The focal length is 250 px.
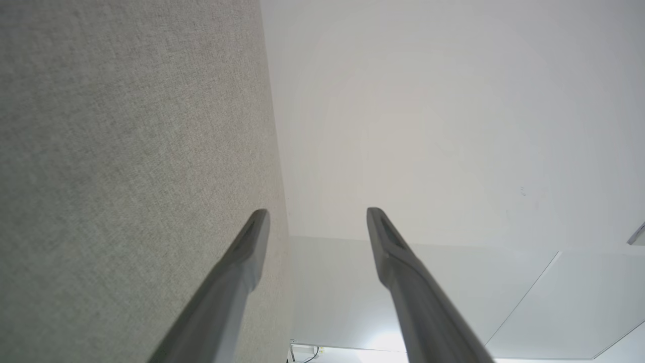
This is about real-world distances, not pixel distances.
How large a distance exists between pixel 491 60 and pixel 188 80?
558 mm

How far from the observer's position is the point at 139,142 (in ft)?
0.449

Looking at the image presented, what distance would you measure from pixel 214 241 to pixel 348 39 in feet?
1.558

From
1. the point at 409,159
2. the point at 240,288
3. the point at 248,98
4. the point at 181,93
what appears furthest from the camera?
the point at 409,159

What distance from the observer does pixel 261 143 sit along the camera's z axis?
0.321 metres

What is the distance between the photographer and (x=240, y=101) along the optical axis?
0.253 meters

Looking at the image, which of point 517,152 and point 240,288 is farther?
point 517,152

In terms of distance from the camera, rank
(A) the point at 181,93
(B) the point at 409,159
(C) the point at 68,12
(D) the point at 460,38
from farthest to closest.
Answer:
(B) the point at 409,159 > (D) the point at 460,38 > (A) the point at 181,93 > (C) the point at 68,12

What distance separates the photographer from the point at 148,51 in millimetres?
137

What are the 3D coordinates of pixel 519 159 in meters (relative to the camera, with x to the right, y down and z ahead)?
(0.456, -0.078, 0.557)

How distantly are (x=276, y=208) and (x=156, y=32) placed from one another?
0.296 metres

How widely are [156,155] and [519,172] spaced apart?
71.2cm

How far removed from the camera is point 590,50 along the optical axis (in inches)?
17.48

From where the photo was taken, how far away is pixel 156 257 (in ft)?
0.512

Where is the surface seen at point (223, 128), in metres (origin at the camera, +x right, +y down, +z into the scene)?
(-0.089, -0.059, 0.222)

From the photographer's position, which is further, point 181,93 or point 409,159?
point 409,159

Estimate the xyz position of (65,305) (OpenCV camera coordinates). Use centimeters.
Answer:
(-11.8, 5.2, 10.7)

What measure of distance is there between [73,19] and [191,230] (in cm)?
13.6

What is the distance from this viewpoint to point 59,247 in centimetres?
10.3

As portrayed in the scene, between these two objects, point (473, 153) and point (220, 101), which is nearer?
point (220, 101)

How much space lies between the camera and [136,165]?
0.136 m

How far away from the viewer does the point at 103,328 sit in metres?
0.125

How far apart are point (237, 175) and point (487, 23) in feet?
1.776
